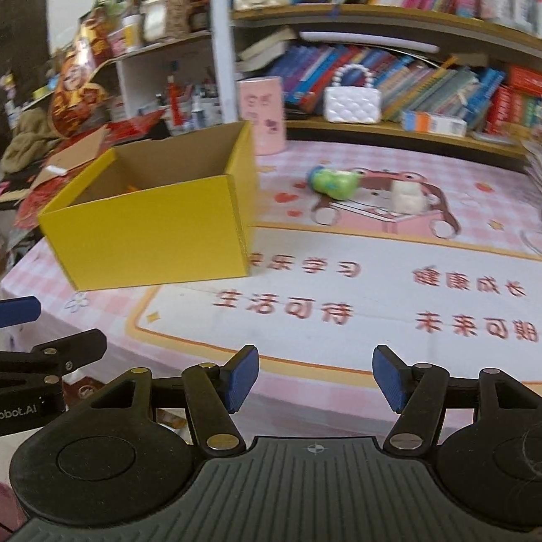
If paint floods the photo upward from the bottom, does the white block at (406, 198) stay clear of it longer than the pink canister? no
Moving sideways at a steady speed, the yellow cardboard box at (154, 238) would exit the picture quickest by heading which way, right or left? left
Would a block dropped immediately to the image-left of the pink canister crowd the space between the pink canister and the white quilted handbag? no
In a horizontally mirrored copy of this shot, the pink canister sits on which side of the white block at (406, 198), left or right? right
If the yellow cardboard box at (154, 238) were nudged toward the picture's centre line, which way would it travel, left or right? right
